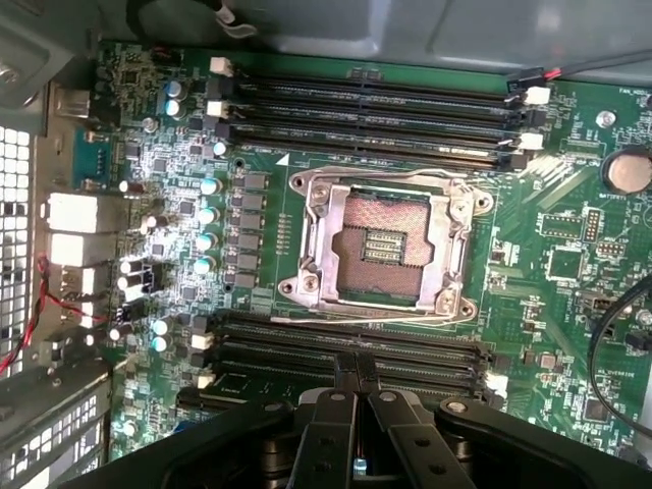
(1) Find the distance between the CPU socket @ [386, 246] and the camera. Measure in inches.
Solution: 8.1
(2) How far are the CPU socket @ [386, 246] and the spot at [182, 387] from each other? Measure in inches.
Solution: 5.4
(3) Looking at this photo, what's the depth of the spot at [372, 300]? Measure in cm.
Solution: 20.7
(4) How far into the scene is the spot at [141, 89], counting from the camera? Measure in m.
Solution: 0.210
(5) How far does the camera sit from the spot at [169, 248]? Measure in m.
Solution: 0.216
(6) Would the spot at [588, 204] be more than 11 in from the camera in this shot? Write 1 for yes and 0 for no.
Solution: 0
